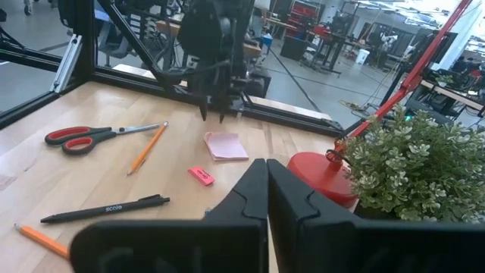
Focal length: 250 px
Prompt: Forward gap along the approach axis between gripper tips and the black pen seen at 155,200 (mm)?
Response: Roughly 192 mm.

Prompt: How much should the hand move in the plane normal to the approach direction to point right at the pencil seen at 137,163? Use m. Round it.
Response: Aligning the claw with the pencil seen at 137,163 in the gripper's own frame takes 0.18 m to the left and 0.13 m down.

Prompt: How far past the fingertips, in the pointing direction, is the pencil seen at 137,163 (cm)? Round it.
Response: 26 cm or so.

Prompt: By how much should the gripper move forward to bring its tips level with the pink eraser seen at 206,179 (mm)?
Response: Around 265 mm forward.

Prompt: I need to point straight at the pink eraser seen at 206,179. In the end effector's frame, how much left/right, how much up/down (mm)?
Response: Shift 70 mm to the left and 158 mm down.

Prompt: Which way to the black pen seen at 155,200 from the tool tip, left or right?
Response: Left, judging by the image.

